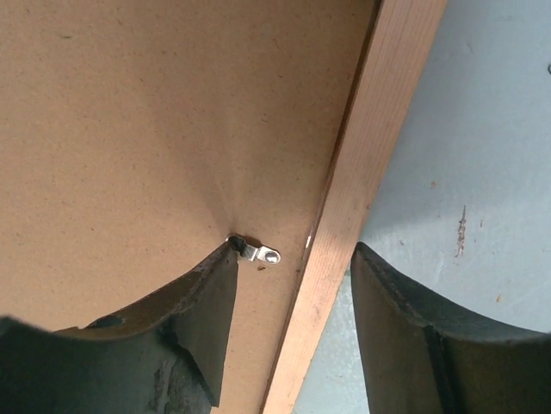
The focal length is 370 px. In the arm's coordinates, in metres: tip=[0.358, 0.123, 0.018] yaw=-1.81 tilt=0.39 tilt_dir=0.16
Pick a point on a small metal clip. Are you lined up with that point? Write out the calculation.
Small metal clip: at (263, 254)
Spot straight below the gripper: (296, 238)
Offset right in the image: about -0.014 m
Offset up in the image: about -0.009 m
Image right, in the arm's axes = (cos(yaw), sin(yaw)) = (cos(-1.81), sin(-1.81)) = (-0.237, -0.972)
Image up, in the arm's axes = (-sin(yaw), cos(yaw)) = (0.972, -0.237)
Move = offset right * image right + offset up * image up = -0.014 * (-0.237, -0.972) + (-0.009) * (0.972, -0.237) = (-0.005, 0.016) m
New position = tip + move = (0.358, 0.123) + (-0.005, 0.016) = (0.353, 0.139) m
Length of the move = sqrt((-0.005)^2 + 0.016^2) = 0.017 m
Lined up (within 0.02 m)? 0.017 < 0.02, so yes
